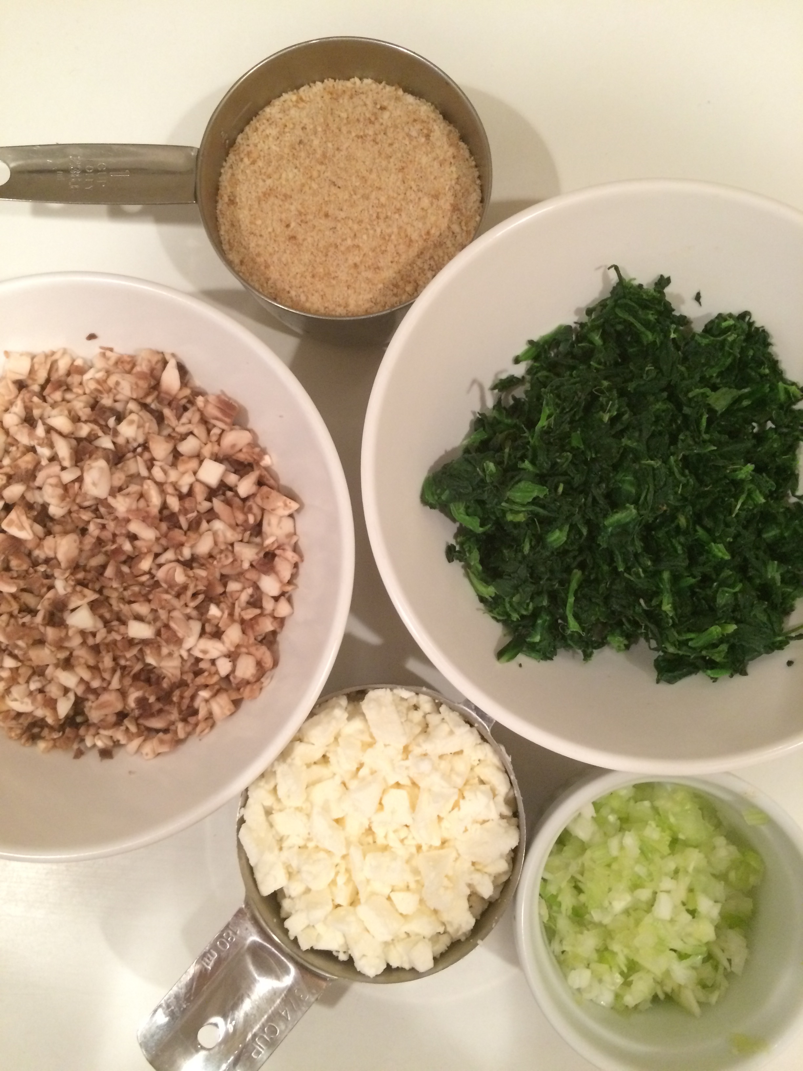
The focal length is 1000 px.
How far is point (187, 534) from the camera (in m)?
0.246
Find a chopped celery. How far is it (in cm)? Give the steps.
Location: (648, 900)
Edges: (644, 1007), (654, 782)
Span in pixels = sqrt((654 - 644)^2 + (1007 - 782)^2) = 225 px
True span: about 6.0 cm
Depth = focal length * true span / span in pixels = 1000 * 6.0 / 225 = 26.7 cm
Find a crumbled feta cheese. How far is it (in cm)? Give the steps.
Location: (381, 830)
Edges: (339, 956), (428, 697)
Span in pixels = sqrt((428 - 339)^2 + (956 - 697)^2) = 274 px
True span: about 7.0 cm
Depth = focal length * true span / span in pixels = 1000 * 7.0 / 274 = 25.5 cm
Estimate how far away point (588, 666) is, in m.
0.254
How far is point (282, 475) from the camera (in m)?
0.255
